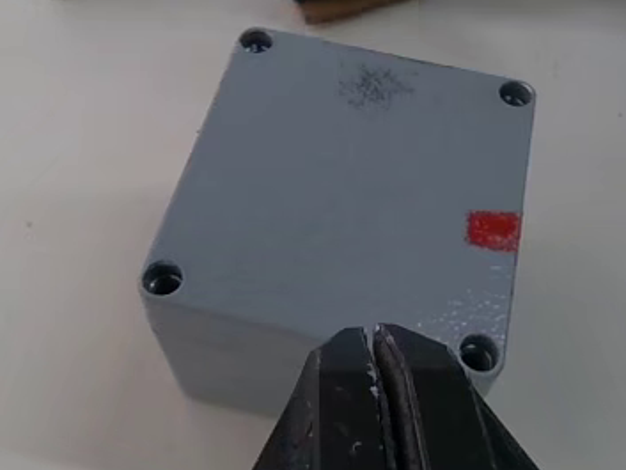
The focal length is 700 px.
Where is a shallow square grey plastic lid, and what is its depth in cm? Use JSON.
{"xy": [350, 171], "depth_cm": 14.4}
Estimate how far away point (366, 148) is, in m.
0.15
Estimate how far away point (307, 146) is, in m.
0.15
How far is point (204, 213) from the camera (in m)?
0.14
